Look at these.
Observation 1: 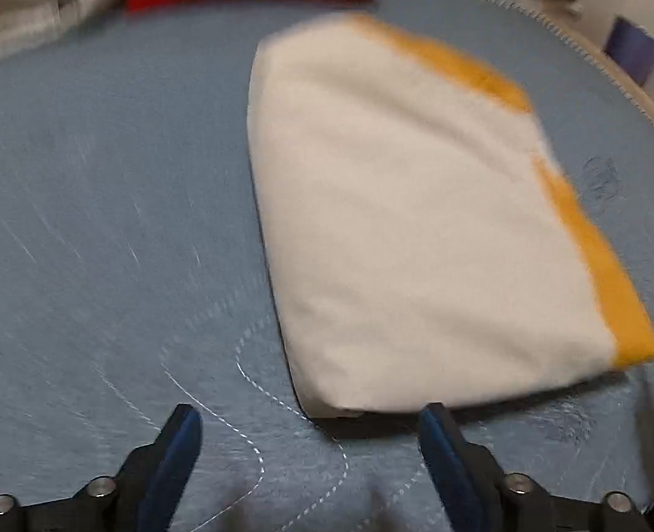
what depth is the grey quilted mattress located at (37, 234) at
0.247 m
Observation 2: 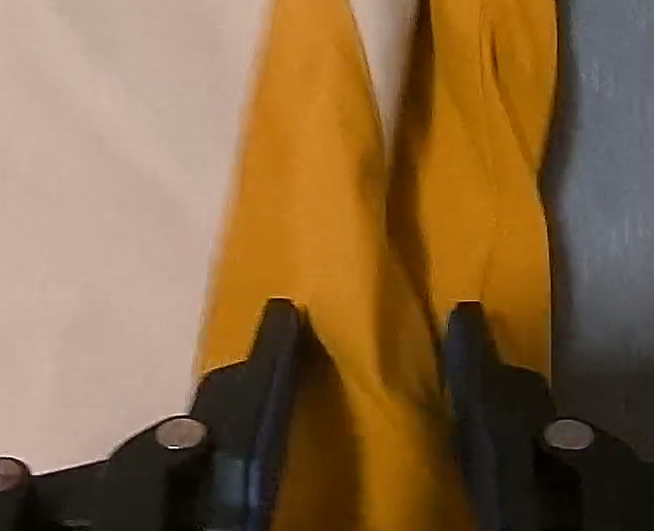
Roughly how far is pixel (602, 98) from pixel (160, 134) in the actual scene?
0.141 m
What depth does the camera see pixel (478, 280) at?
0.128 m
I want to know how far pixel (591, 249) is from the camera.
0.181 m
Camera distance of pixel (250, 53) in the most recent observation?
0.139 m
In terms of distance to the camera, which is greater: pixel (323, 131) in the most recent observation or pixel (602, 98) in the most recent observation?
pixel (602, 98) in the most recent observation
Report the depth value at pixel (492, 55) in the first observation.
0.626 m
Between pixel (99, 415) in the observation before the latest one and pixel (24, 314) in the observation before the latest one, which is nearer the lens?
pixel (99, 415) in the observation before the latest one
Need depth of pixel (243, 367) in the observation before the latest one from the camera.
0.203 m
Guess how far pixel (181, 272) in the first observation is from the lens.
0.235 m
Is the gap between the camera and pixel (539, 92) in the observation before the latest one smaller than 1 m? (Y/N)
Y
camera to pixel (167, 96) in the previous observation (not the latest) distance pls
0.364 m
